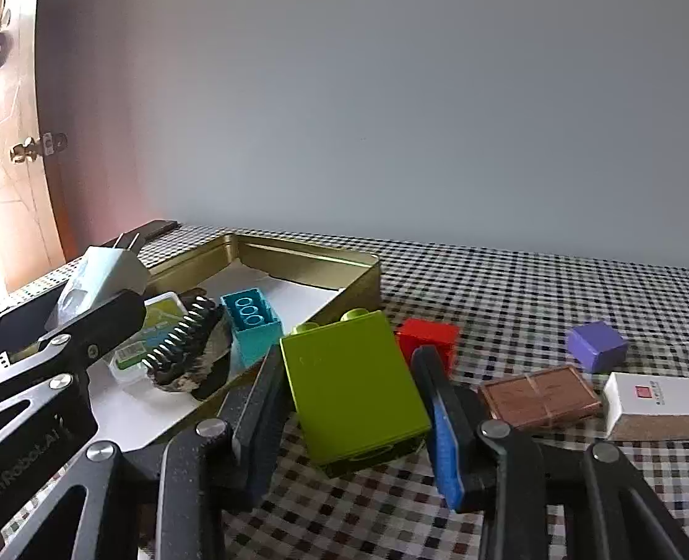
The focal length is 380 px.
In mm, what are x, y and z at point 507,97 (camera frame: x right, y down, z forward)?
(195, -215, 383)

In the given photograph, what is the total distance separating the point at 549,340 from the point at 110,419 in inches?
13.12

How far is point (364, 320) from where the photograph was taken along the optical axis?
104mm

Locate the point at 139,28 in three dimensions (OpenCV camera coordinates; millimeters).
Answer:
(-409, -488, 543)

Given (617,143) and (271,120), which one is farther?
(271,120)

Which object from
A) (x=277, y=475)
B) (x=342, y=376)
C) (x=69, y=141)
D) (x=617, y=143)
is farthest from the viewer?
(x=69, y=141)

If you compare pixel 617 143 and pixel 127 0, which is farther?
pixel 127 0

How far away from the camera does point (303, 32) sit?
1.459 feet

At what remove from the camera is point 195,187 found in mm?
632

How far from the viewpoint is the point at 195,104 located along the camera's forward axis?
563 mm

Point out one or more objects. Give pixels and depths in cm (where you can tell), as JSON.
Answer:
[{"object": "brown flat case", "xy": [540, 397], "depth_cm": 19.8}, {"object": "dark toothed hair clip", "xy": [187, 351], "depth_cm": 22.2}, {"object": "lime green brick", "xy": [356, 394], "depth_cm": 9.2}, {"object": "purple cube", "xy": [595, 345], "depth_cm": 23.0}, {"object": "white box", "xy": [657, 403], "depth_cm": 16.0}, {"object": "green-labelled pack", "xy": [147, 333]}]

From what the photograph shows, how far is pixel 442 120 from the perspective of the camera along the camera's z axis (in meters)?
0.43

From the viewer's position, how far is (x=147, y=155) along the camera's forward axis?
65.5cm

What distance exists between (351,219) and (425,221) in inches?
4.20

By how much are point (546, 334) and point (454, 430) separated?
0.25 meters

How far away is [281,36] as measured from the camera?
458mm

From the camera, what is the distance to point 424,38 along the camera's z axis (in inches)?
15.38

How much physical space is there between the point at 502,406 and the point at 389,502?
8.5cm
